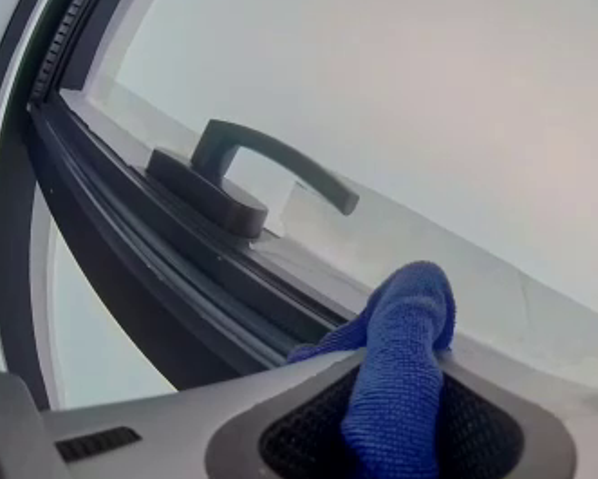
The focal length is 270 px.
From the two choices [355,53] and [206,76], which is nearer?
[355,53]

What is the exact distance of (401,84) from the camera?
6.23 inches

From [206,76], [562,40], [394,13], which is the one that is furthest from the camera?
[206,76]

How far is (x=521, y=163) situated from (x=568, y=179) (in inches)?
1.30

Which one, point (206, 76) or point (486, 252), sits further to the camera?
point (206, 76)

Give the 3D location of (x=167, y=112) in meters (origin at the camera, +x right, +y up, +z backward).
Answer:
(-0.146, 0.128, -0.279)

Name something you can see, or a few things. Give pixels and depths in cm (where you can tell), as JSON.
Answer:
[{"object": "window handle", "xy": [286, 149]}, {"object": "blue cloth", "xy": [416, 309], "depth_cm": 9.5}]

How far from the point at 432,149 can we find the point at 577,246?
114 mm

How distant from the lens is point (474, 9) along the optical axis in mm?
127

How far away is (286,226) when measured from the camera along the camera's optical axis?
20.7 cm

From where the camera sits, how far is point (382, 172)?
16.9cm

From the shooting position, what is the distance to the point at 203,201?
0.620ft

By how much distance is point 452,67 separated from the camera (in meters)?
0.14

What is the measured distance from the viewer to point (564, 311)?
114mm

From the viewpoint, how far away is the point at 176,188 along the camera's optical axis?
0.660 ft

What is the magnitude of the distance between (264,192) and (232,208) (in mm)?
40

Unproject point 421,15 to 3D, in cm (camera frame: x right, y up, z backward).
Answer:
(7.6, 16.4, -14.7)

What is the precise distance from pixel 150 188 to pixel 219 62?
0.14 metres
